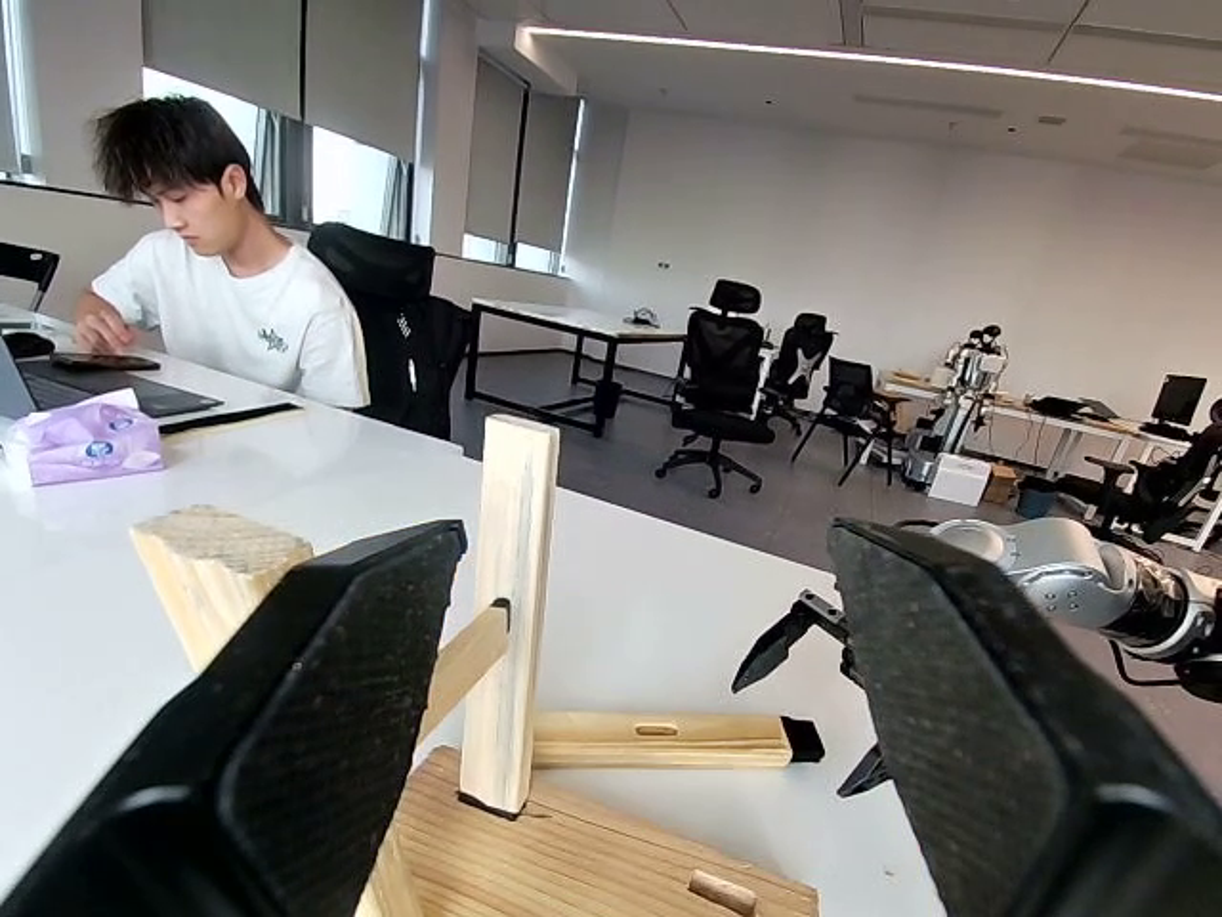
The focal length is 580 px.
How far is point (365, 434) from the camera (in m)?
0.892
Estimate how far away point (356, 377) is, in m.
1.132
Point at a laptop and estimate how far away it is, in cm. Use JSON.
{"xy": [20, 396], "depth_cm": 68.3}
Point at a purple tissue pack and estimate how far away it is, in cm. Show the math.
Pixel: (100, 438)
Edge pixels: (75, 406), (88, 481)
Apparent size = √((88 − 75)² + (481 − 406)²) = 76 px
Real size ≈ 7.9 cm
Depth = focal length × real size / apparent size = 580 × 7.9 / 76 = 60.3 cm
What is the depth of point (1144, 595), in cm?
36.2
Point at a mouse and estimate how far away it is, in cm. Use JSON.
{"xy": [41, 348], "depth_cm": 92.8}
